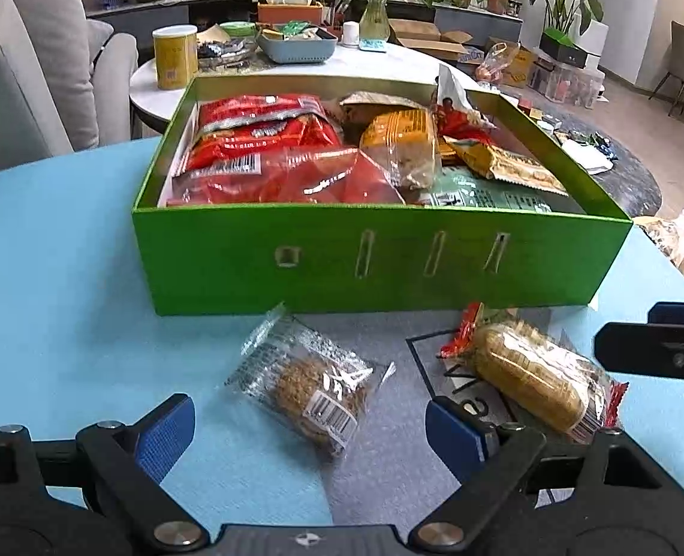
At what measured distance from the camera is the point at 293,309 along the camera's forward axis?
238 mm

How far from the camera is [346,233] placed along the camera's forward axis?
208 millimetres

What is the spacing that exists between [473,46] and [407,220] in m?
2.684

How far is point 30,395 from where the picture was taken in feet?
0.590

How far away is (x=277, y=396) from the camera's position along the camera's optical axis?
18.1 cm

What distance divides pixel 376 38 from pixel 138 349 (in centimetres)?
113.0

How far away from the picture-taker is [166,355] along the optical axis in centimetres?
21.1

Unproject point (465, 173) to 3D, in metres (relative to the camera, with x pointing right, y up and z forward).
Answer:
(0.081, 0.068, 0.281)

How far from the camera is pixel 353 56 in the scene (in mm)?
992

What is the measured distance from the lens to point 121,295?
0.237 meters

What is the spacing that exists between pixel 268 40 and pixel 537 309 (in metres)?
0.836

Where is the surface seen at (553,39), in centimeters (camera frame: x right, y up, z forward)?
(128.7, 143.2, 221.2)

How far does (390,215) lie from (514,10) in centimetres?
297.8

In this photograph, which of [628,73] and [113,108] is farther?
[628,73]

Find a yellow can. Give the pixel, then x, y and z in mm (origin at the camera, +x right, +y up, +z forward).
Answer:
(174, 57), at (-299, 410, 716)

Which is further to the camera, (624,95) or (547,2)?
(624,95)

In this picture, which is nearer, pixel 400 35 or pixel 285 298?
pixel 285 298

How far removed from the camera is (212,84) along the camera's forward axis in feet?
1.095

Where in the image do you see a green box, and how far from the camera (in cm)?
(386, 268), 22.6 cm

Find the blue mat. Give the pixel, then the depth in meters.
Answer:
[38,316], 0.217 meters

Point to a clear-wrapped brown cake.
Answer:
(314,382)
